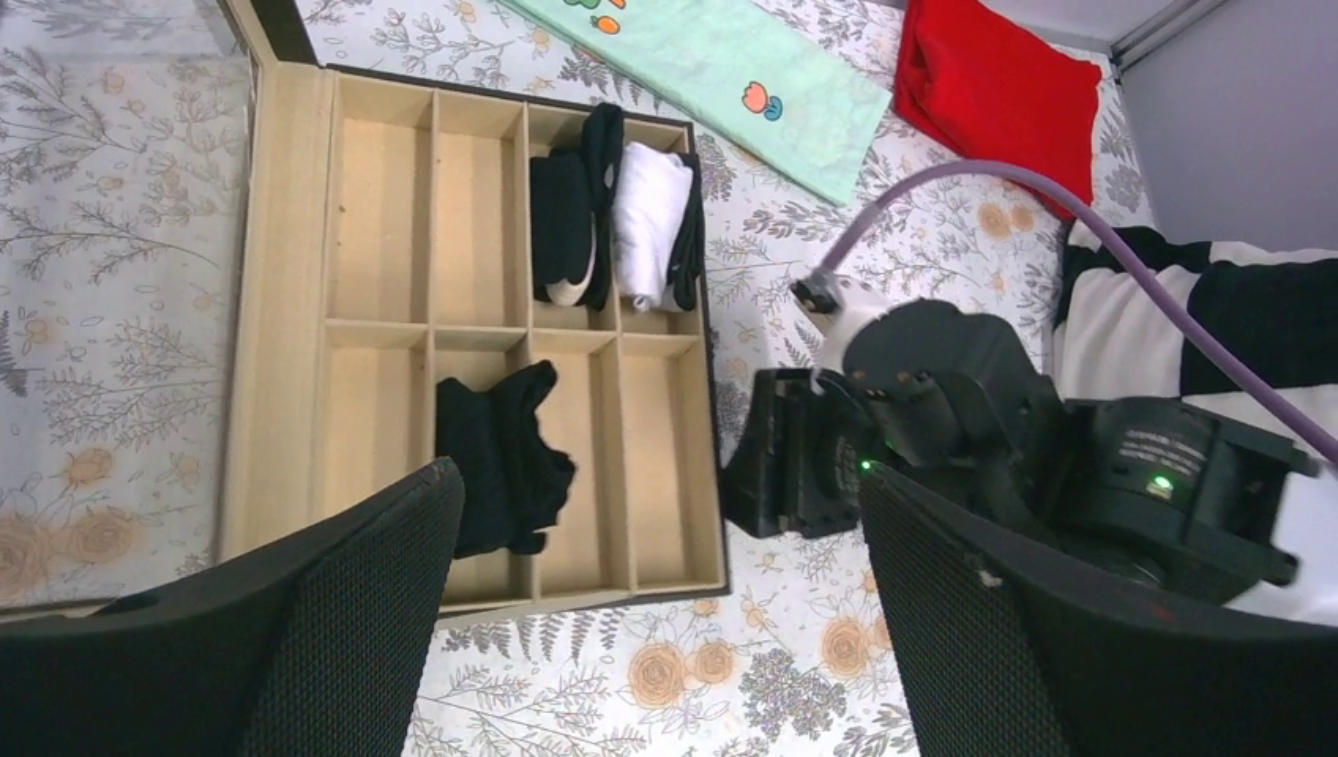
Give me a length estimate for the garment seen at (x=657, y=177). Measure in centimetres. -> 10.0 centimetres.
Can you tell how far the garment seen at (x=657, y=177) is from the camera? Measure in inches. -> 17.6 inches.
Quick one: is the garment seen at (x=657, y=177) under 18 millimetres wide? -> No.
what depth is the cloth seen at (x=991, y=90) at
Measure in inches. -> 26.3 inches.
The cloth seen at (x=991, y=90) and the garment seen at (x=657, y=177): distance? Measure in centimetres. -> 42.4 centimetres.
